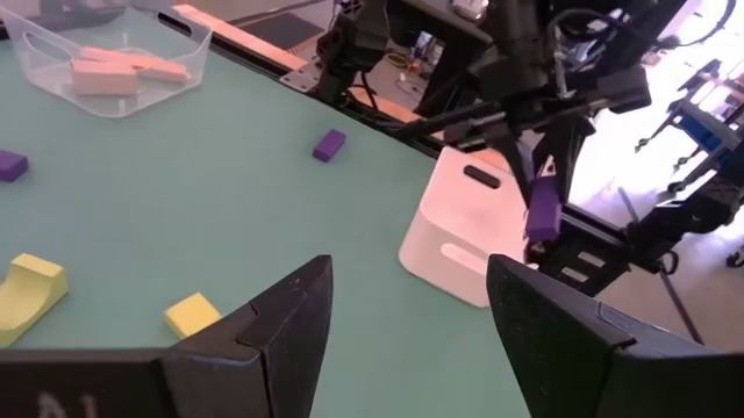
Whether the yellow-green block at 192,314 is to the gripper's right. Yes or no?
No

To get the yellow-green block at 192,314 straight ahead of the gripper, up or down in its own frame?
Down.

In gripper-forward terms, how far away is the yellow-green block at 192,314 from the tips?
About 151mm.

